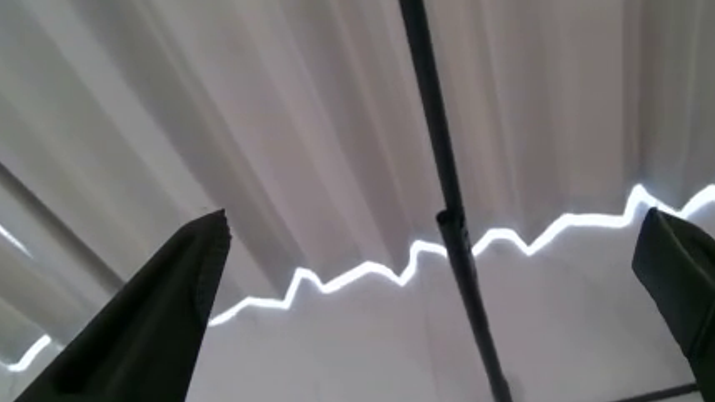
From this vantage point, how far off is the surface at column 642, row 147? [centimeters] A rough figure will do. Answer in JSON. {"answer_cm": 129}
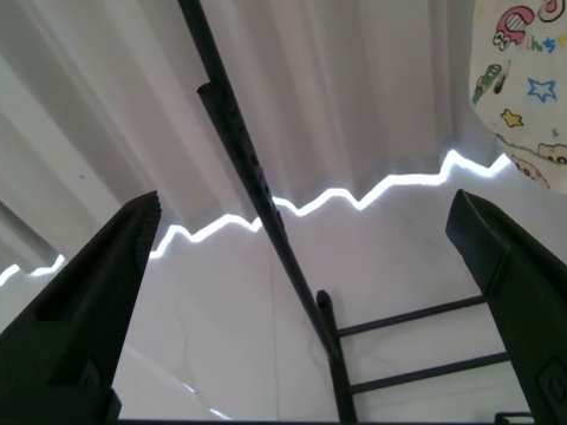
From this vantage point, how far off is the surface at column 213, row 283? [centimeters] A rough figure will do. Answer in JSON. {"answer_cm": 115}
